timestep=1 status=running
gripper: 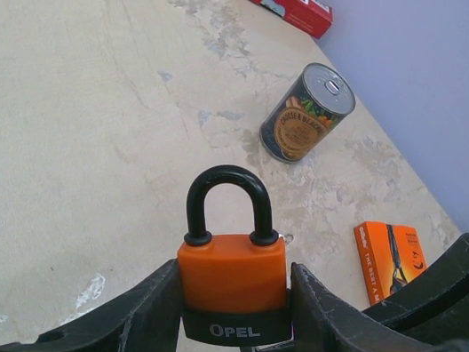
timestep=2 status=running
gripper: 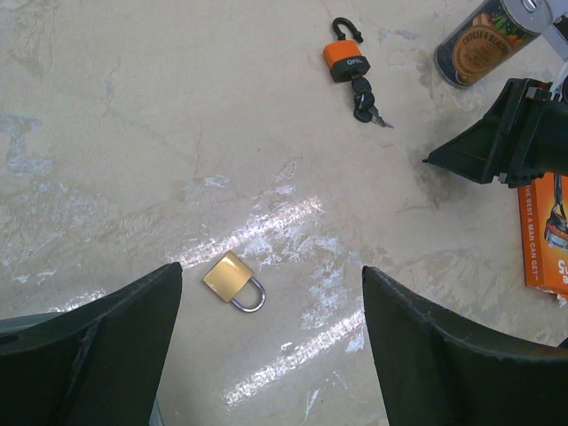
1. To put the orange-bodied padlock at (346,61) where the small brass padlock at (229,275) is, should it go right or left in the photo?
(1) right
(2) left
2
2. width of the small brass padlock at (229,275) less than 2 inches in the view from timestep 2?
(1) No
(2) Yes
2
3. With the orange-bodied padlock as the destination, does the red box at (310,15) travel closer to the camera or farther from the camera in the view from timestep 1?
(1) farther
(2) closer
2
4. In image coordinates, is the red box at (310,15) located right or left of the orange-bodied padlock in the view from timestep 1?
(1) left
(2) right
2
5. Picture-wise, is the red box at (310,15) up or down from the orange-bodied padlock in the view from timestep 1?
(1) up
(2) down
1
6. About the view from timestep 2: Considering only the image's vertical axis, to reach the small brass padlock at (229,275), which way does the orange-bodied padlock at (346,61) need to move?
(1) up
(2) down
2
